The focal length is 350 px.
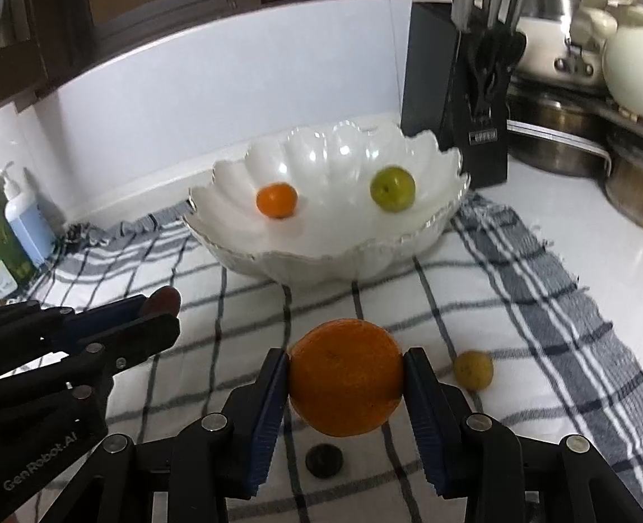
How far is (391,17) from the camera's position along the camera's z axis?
0.410m

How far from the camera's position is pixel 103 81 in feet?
1.205

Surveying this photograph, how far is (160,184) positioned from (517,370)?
1.647 ft

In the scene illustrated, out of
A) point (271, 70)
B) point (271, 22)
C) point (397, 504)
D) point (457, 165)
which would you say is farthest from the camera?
point (271, 70)

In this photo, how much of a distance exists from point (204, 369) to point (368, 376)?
18.8cm

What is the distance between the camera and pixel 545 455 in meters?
0.060

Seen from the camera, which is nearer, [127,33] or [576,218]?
[576,218]

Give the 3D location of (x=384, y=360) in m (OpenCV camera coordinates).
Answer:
(0.021, 0.033, 0.111)

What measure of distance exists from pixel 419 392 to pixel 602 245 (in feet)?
1.106

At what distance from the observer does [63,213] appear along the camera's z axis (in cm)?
45.8

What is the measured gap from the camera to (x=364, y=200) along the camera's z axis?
1.296 ft

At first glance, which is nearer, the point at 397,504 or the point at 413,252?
the point at 397,504

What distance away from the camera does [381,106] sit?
498 mm

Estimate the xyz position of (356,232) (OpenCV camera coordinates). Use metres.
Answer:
(0.035, -0.029, 0.350)

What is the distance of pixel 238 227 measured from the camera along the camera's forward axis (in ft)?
1.233

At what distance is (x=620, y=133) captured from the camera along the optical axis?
27.2 cm

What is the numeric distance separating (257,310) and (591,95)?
0.458 metres

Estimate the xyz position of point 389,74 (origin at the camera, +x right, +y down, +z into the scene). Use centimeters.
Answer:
(10.0, -28.7, 46.7)

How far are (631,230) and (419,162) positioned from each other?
0.279m

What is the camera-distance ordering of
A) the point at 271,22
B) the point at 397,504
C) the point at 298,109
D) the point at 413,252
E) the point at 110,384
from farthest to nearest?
the point at 298,109 > the point at 271,22 > the point at 413,252 > the point at 397,504 > the point at 110,384

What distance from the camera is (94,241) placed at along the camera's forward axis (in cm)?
44.2

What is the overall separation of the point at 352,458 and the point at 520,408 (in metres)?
0.112

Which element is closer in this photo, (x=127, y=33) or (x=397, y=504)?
(x=397, y=504)
